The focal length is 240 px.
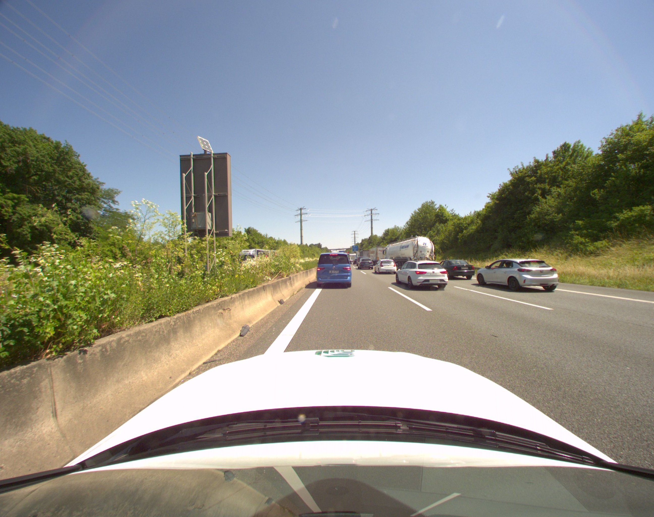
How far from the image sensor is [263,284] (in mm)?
7487

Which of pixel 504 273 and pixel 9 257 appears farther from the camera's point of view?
pixel 504 273

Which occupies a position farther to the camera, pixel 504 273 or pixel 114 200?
pixel 114 200

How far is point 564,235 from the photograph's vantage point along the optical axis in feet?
71.7

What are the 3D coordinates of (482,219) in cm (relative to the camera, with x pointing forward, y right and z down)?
(3437, 2116, -520)

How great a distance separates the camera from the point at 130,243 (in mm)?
3758

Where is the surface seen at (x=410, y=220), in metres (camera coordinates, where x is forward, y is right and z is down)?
(70.17, 22.69, -10.25)

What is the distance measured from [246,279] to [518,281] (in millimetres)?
11270

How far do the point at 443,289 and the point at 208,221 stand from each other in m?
10.3

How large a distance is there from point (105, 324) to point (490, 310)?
8203mm

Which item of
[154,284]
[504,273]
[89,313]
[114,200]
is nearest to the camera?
[89,313]

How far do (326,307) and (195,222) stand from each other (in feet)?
14.2

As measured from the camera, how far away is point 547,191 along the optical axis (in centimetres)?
2648

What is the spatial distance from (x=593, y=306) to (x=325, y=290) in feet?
30.8

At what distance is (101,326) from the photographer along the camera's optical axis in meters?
2.31

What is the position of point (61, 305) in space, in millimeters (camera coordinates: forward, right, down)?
(1927, -2125, 372)

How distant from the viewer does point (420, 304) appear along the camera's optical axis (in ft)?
26.3

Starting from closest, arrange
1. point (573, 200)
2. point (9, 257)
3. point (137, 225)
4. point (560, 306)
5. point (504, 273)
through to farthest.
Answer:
point (9, 257), point (137, 225), point (560, 306), point (504, 273), point (573, 200)

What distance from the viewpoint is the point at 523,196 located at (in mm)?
27779

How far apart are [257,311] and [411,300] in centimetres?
547

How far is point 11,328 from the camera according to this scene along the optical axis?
5.74 feet

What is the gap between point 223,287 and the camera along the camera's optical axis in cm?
497

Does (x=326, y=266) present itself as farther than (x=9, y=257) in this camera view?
Yes
